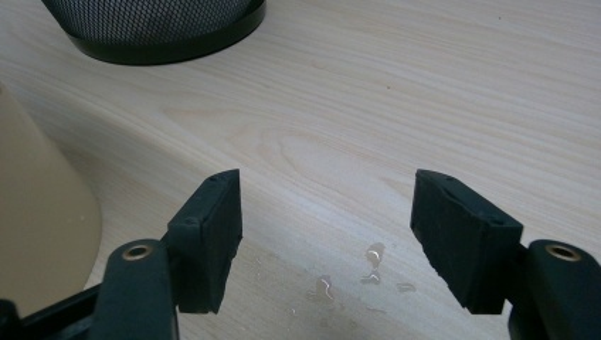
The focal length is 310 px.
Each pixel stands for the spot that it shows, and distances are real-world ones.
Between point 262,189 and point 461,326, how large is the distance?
117 mm

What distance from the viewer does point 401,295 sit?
141 mm

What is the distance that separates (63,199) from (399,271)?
16.2 cm

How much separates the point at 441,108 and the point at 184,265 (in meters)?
0.209

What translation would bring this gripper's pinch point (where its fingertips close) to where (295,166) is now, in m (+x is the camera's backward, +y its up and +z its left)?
(-0.075, 0.008, 0.012)

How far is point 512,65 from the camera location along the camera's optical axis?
25.4 centimetres

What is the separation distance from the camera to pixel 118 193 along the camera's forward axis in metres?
0.176

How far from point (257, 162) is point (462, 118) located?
14.5cm

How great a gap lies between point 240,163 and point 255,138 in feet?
0.076

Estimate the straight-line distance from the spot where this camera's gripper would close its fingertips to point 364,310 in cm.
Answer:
6.5

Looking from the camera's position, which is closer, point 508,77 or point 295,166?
point 295,166

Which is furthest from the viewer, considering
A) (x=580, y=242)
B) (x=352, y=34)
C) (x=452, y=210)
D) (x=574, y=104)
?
(x=352, y=34)

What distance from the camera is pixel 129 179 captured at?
0.182 meters

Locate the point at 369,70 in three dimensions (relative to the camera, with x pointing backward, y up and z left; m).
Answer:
(-0.249, 0.081, -0.056)

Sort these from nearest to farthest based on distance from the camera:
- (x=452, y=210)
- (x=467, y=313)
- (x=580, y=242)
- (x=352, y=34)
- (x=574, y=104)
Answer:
1. (x=452, y=210)
2. (x=467, y=313)
3. (x=580, y=242)
4. (x=574, y=104)
5. (x=352, y=34)

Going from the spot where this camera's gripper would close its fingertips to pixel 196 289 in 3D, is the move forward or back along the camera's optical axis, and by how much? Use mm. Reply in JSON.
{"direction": "back", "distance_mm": 42}

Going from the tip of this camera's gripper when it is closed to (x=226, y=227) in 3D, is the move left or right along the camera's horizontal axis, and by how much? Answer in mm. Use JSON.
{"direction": "left", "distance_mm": 28}

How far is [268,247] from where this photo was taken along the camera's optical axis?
0.156 meters

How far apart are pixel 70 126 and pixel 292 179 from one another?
0.160 m

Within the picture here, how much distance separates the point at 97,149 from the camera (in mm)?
197

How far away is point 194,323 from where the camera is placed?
13.4 cm

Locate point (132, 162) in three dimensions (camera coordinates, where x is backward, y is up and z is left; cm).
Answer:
(-19.0, 0.5, 10.4)

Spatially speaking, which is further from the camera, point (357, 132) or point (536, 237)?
point (357, 132)

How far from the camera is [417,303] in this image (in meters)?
0.138

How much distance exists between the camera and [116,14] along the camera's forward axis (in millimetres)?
225

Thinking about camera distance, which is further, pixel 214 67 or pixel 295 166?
pixel 214 67

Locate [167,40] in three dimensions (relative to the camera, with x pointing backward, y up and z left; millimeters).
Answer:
(-243, 102, 104)
